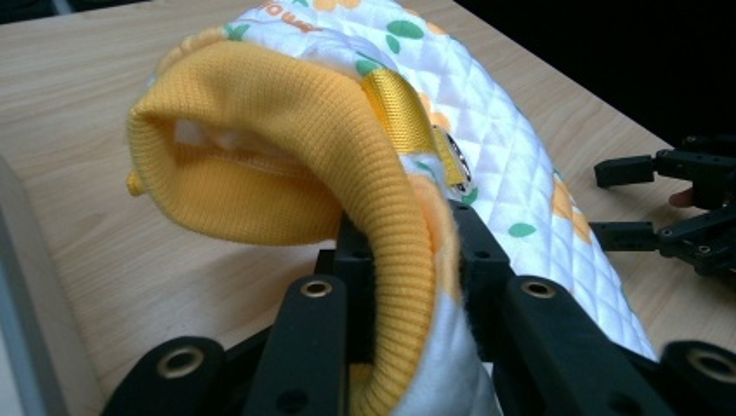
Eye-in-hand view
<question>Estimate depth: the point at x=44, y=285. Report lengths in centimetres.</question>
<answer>That's 17.4 centimetres.</answer>
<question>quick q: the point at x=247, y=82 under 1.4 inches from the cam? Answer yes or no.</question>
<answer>No.</answer>
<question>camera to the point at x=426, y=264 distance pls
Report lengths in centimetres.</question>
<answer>7.6 centimetres, roughly.</answer>
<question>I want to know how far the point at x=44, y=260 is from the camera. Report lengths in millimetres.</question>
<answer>The camera is 196 millimetres from the point at x=44, y=260.</answer>
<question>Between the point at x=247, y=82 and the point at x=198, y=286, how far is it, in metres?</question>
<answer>They're about 0.169 metres apart.</answer>
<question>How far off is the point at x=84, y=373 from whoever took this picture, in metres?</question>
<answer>About 0.166 metres from the camera.</answer>
